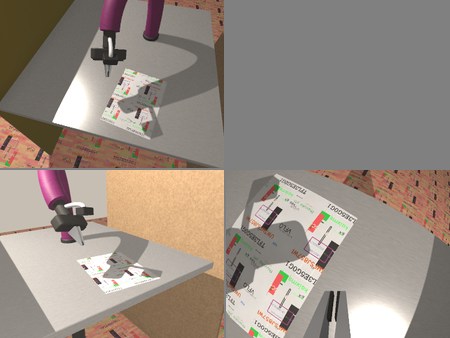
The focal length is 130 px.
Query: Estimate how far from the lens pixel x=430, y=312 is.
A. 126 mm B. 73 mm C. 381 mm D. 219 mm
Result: D
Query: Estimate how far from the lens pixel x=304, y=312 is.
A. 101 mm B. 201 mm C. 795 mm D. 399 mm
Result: B
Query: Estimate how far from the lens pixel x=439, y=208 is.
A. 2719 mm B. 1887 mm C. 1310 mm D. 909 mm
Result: C
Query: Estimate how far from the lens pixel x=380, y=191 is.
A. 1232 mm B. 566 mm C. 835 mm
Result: A
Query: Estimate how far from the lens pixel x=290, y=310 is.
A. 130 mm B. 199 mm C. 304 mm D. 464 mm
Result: B
